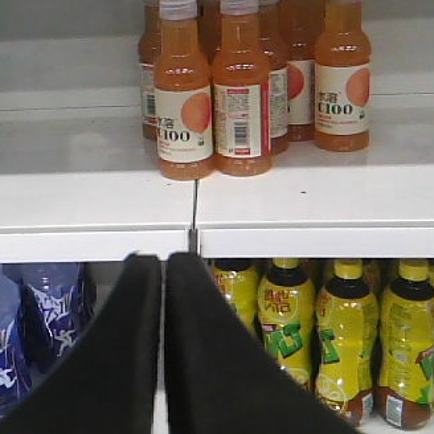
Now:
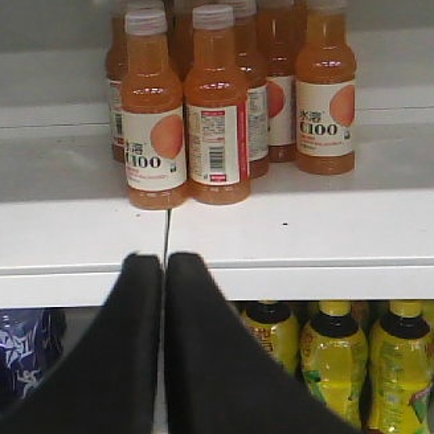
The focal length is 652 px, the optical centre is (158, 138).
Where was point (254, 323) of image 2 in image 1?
[273, 286]
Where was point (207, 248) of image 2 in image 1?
[231, 212]
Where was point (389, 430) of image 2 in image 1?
[398, 386]
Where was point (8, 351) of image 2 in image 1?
[47, 311]
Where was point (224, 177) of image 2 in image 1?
[247, 151]
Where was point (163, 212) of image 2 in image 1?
[191, 182]
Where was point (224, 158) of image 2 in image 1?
[247, 132]
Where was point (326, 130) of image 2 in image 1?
[342, 109]
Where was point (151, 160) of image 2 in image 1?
[181, 134]
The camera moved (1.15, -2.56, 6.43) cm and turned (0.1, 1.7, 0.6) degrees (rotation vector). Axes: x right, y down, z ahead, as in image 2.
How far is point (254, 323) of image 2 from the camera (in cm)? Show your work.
In image 1: (273, 286)
Lens distortion: small
With the camera's turn undone = (273, 286) rotated by (-0.1, -1.7, -0.6) degrees = (255, 285)
Shift in y = 285 - 323 = -38 px
Pixels from centre = 285 - 138 = 147 px
Depth = (focal length * move down - pixels from centre * move ahead) / shift = (652 * (-2.56) - 147 * 6.43) / (-38) = (-1669.12 - 945.21) / (-38) = -2614.33 / (-38) = 68.8 cm
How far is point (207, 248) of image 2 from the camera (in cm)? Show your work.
In image 1: (231, 212)
Lens distortion: small
With the camera's turn undone = (231, 212) rotated by (-0.1, -1.7, -0.6) degrees = (212, 212)
Shift in y = 212 - 248 = -36 px
Pixels from centre = 212 - 138 = 74 px
Depth = (focal length * move down - pixels from centre * move ahead) / shift = (652 * (-2.56) - 74 * 6.43) / (-36) = (-1669.12 - 475.82) / (-36) = -2144.94 / (-36) = 59.6 cm
